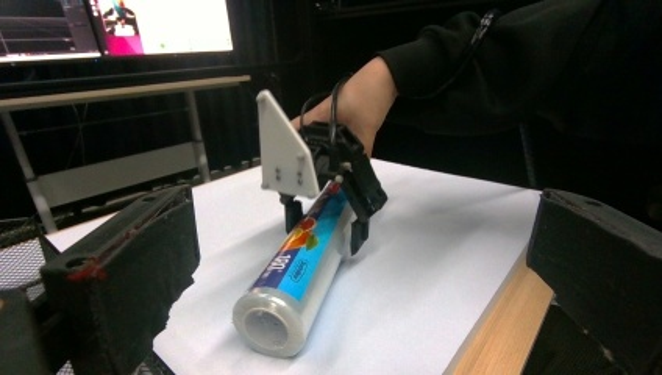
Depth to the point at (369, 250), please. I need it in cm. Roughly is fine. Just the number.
39

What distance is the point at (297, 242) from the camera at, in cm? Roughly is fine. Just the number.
30

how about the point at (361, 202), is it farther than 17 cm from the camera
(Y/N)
Y

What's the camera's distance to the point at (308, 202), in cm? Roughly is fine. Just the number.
53

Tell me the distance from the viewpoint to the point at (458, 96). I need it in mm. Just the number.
358

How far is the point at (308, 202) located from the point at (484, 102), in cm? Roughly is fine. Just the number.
29

